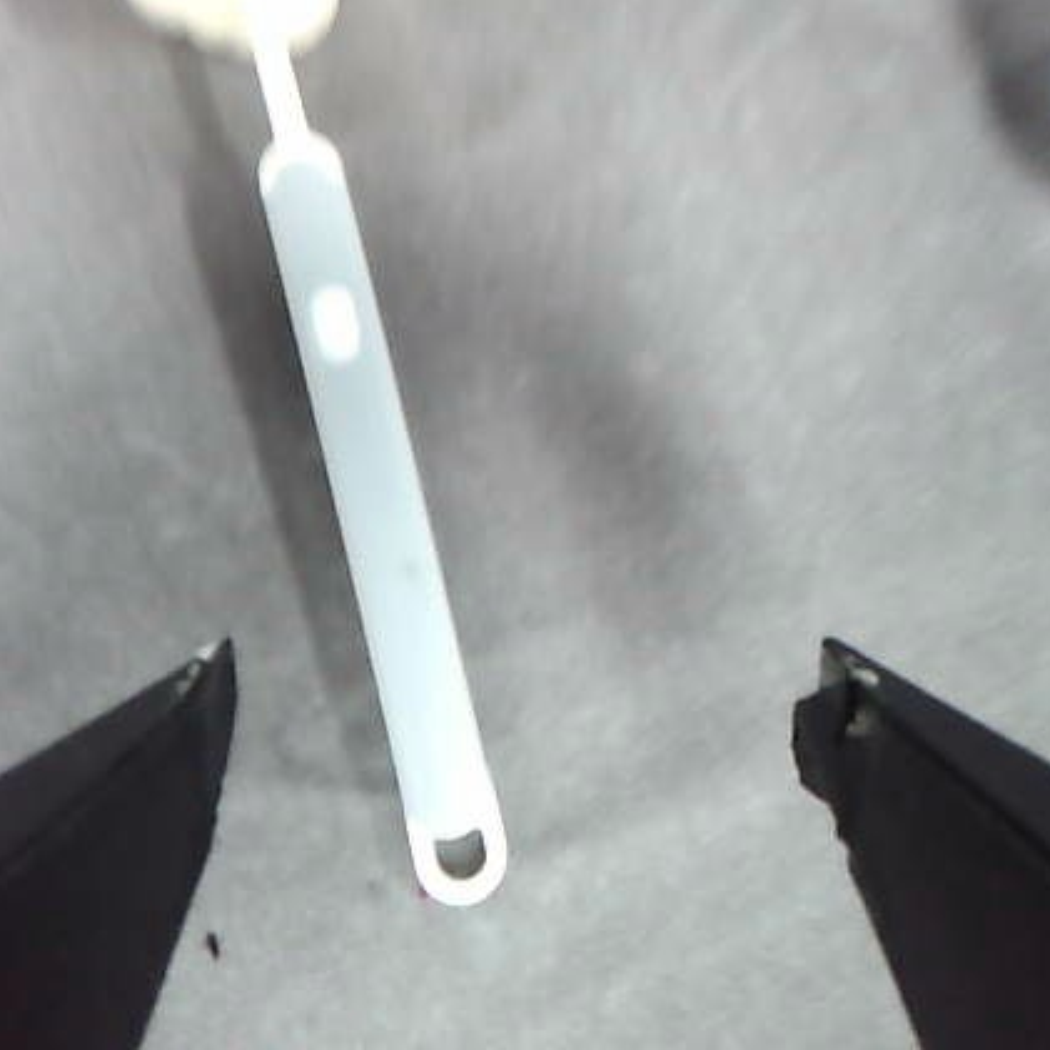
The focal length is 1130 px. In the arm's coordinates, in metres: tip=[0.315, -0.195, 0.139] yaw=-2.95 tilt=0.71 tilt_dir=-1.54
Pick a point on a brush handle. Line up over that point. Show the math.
Brush handle: at (447, 794)
Going straight down, the gripper lands at: (454, 783)
Error right in the picture ≈ -0.001 m
Error up in the picture ≈ -0.002 m
Picture right, in the arm's axes = (cos(yaw), sin(yaw)) = (cos(-2.95), sin(-2.95)) = (-0.982, -0.190)
Picture up, in the arm's axes = (-sin(yaw), cos(yaw)) = (0.190, -0.982)
Move = error right × picture right + error up × picture up = -0.001 × (-0.982, -0.190) + (-0.002) × (0.190, -0.982) = (0.001, 0.002) m
Goal = tip + move = (0.315, -0.195) + (0.001, 0.002) = (0.316, -0.193) m
Length of the move = √(0.001² + 0.002²) = 0.002 m
Lined up already (within 0.02 m)? 0.002 < 0.02, so yes
